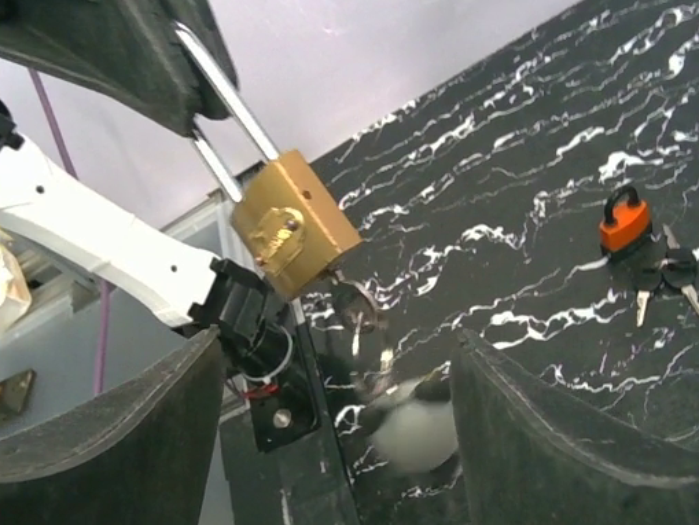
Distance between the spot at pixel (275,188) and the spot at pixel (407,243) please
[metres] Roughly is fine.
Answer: About 0.52 metres.
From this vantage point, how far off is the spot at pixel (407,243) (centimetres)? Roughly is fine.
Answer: About 65 centimetres.
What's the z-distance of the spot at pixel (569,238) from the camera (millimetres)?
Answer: About 562 millimetres.
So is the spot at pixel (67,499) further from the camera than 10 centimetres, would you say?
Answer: No.
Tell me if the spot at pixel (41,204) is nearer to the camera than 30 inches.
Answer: Yes.
